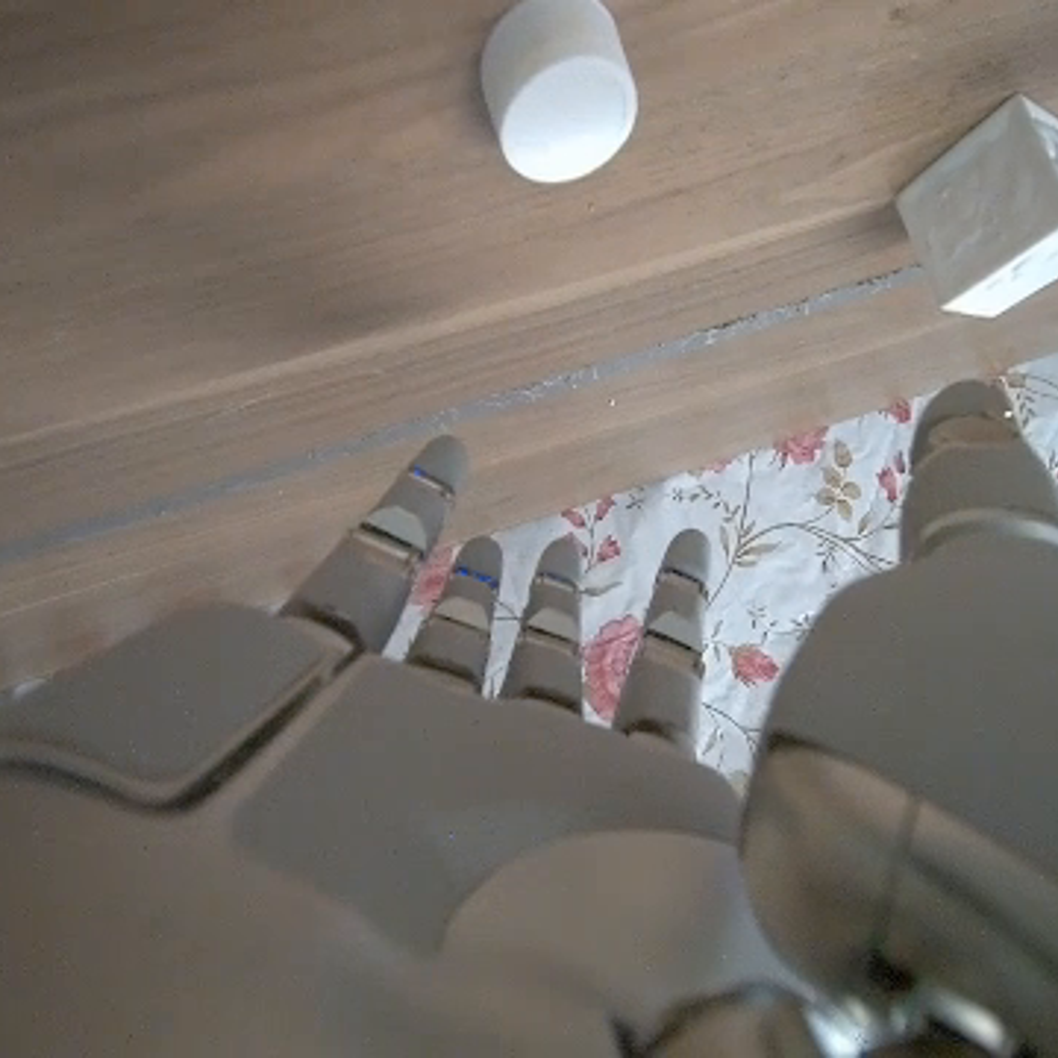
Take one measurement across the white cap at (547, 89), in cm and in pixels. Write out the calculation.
Actual span ≈ 3.6 cm
Edge pixels: (488, 108), (628, 65)
Span in the image = √((628 - 488)² + (108 - 65)²) = 146 px
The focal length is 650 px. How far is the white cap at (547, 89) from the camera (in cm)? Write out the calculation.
Depth = focal length · actual span / span in the image = 650 · 3.6 / 146 = 16.0 cm
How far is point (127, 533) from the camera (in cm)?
34.6
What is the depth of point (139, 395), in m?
0.24
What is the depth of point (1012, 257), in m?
0.25
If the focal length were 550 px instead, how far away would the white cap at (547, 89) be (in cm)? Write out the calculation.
Depth = focal length · actual span / span in the image = 550 · 3.6 / 146 = 13.6 cm
